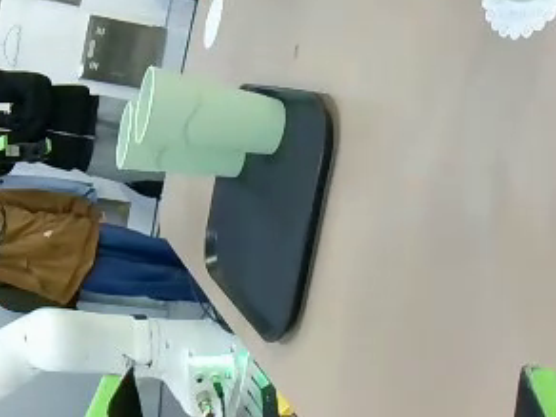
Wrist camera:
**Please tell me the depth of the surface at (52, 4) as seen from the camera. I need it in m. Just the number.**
4.218

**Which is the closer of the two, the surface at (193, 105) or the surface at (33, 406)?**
surface at (193, 105)

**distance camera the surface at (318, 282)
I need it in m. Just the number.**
0.651

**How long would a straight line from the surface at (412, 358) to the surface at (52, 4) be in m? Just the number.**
4.291

